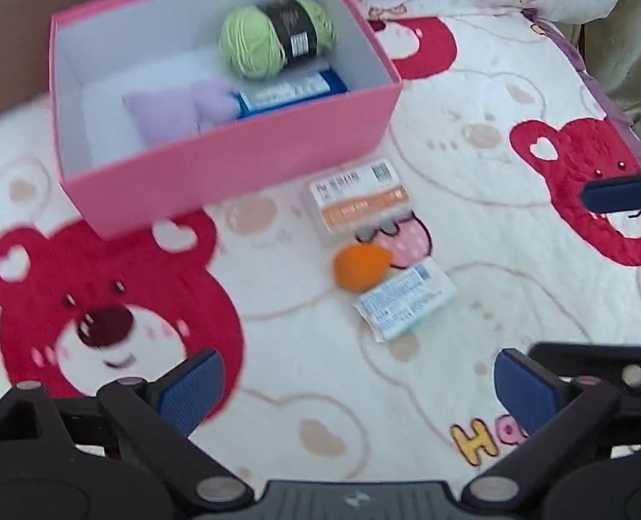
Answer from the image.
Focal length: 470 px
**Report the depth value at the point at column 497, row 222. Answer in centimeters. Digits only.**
43.7

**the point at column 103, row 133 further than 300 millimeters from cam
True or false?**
True.

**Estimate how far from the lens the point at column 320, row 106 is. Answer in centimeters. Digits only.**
34.3

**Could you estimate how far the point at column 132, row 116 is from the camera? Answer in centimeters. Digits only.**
44.1

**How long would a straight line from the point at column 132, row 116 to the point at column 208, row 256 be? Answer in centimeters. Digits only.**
17.9

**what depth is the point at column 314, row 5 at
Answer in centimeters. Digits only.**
43.6

